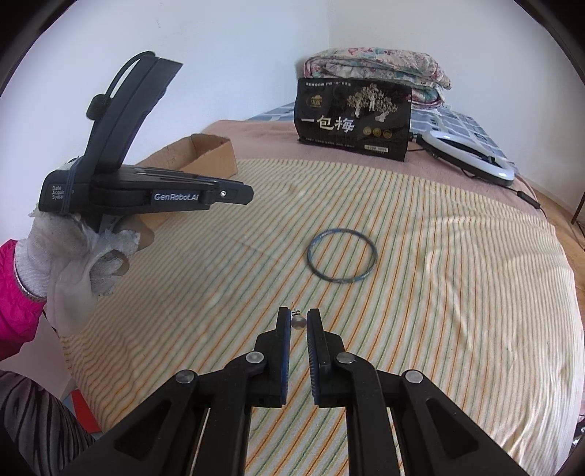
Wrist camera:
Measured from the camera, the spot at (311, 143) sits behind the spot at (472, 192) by fifteen centimetres.
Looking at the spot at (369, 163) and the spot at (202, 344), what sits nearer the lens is the spot at (202, 344).
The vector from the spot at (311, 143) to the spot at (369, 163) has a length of fourteen centimetres.
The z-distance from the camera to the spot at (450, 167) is thirty-five centimetres.
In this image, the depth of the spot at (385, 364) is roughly fourteen centimetres.
